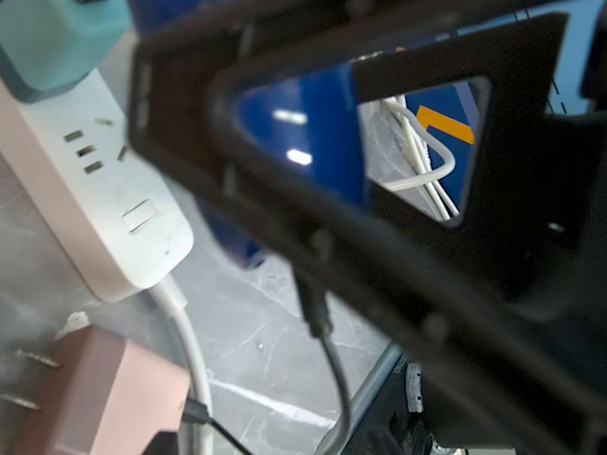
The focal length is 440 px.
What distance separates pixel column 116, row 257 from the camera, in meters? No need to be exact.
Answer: 0.16 m or so.
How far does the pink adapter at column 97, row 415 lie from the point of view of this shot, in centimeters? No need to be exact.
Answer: Looks like 14 cm.
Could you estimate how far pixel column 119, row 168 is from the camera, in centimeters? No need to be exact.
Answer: The camera is 17 cm from pixel column 119, row 168.
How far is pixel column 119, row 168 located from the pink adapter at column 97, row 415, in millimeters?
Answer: About 84 mm, straight-line.
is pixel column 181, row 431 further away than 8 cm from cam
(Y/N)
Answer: Y
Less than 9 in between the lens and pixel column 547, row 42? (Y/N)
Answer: Y
